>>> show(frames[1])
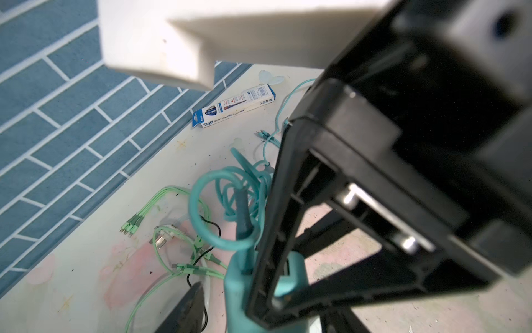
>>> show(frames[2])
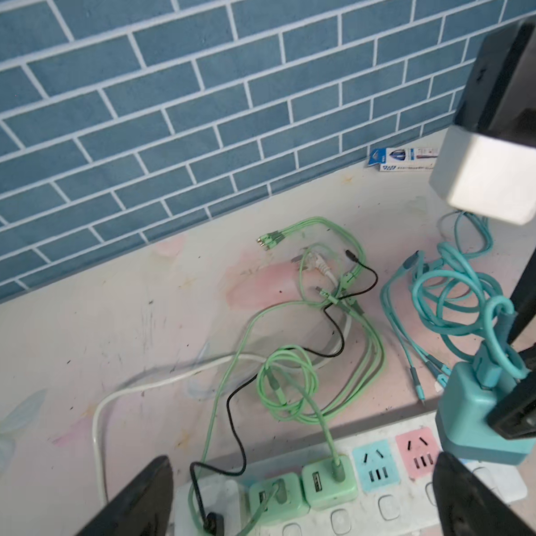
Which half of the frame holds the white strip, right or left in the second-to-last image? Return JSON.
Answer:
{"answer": "left"}
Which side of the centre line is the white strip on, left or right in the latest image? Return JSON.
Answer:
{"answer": "right"}
